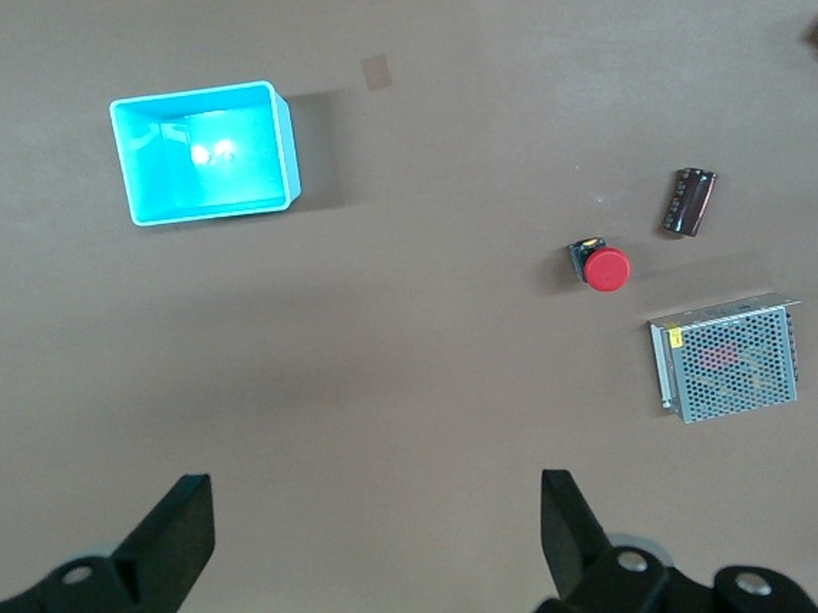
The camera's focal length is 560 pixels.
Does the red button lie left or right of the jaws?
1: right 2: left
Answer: 1
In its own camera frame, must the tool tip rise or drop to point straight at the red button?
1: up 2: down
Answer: 1
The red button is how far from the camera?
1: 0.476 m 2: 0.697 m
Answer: 1
